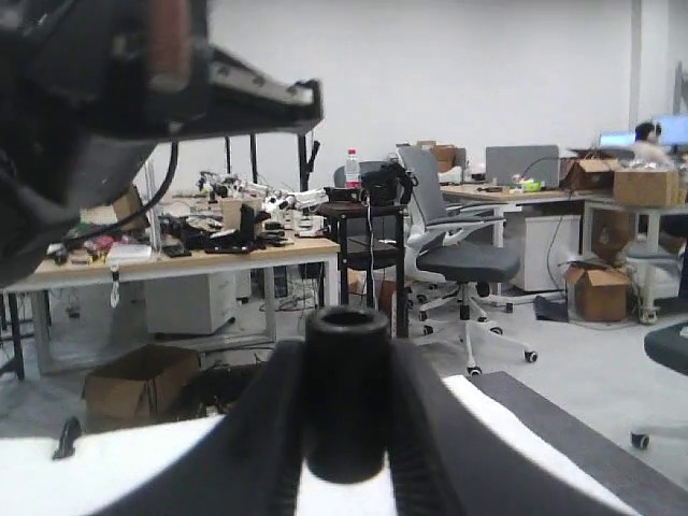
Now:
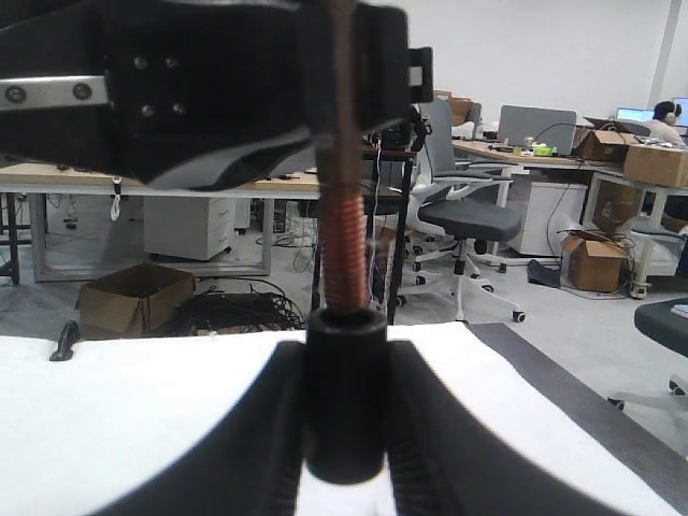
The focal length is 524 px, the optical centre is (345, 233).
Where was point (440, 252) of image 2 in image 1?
[443, 299]
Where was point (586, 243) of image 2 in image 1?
[588, 273]
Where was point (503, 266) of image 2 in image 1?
[509, 305]
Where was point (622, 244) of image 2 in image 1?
[624, 270]
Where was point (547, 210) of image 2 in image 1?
[545, 244]
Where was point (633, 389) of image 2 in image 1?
[656, 421]
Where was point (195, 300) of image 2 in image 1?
[201, 376]
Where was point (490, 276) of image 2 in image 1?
[498, 318]
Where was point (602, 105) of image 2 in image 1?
[584, 134]
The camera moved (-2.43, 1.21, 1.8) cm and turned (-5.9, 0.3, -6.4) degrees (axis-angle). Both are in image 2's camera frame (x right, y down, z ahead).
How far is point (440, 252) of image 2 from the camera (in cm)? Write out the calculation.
In image 1: (443, 299)
Lens distortion: small
With the camera's turn undone = (443, 299) rotated by (5.9, -0.3, 6.4) degrees = (434, 255)
Shift in x = 434 - 440 = -6 px, too small to triangulate
Depth ≈ 301.9 cm
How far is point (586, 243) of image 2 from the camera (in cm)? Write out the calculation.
In image 1: (588, 273)
Lens distortion: small
With the camera's turn undone = (588, 273) rotated by (5.9, -0.3, 6.4) degrees = (581, 246)
Shift in x = 581 - 586 = -5 px, too small to triangulate
Depth ≈ 317.2 cm
